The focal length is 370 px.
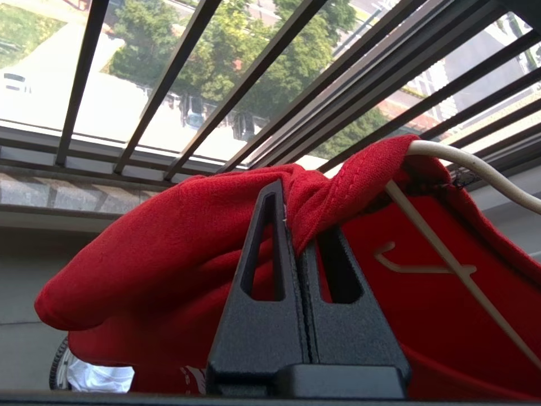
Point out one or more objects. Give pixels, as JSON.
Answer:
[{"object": "laundry basket", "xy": [60, 363]}]

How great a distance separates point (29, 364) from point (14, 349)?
2.24 inches

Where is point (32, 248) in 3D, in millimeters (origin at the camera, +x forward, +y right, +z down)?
(1051, -706, 135)

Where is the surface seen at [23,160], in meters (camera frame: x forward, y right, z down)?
(0.843, -0.586, -0.100)

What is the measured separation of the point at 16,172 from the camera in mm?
847

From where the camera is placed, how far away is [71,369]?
2.297 feet

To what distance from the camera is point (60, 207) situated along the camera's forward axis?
0.88 m

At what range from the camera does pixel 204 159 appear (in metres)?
1.01

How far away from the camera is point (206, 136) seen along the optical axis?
2.856 feet

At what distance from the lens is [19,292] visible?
1.00 metres

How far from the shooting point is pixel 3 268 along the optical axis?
99.6 centimetres

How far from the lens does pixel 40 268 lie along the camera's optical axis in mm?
1046
